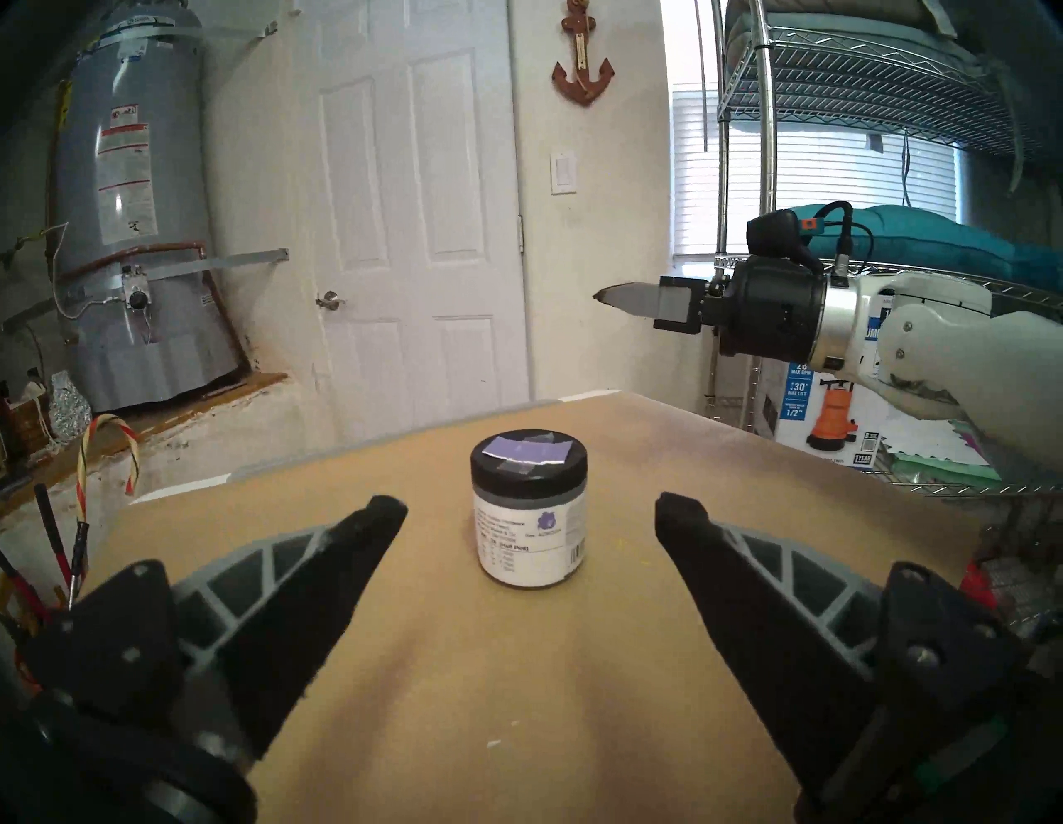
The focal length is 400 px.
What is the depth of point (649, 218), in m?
1.05
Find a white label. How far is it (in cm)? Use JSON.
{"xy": [529, 548], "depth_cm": 23.1}
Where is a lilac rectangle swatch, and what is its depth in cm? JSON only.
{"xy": [537, 453], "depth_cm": 24.2}
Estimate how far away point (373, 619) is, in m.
0.22
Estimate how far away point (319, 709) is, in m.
0.17
